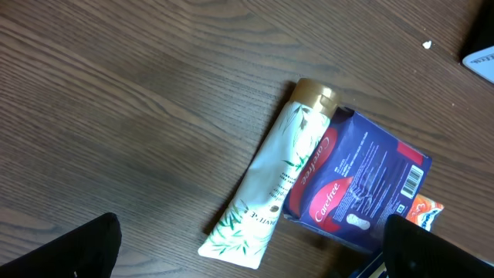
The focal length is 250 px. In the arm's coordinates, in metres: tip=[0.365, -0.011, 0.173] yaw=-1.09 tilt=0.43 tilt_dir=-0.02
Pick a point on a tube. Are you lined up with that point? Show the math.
Tube: pixel (235, 244)
Going straight down, the gripper lands at: (210, 156)
Error right in the picture ≈ 0.024 m
Error up in the picture ≈ -0.089 m
Picture right, in the arm's axes = (cos(yaw), sin(yaw)) = (cos(-1.09), sin(-1.09)) = (0.462, -0.887)
Picture up, in the arm's axes = (-sin(yaw), cos(yaw)) = (0.887, 0.462)
Move = error right * picture right + error up * picture up = 0.024 * (0.462, -0.887) + (-0.089) * (0.887, 0.462) = (-0.068, -0.062) m
Target = tip + move = (0.365, -0.011) + (-0.068, -0.062) = (0.297, -0.073) m
Distance to move = sqrt((-0.068)^2 + (-0.062)^2) = 0.092 m
Lined up (within 0.02 m)? 0.092 >= 0.02, so no
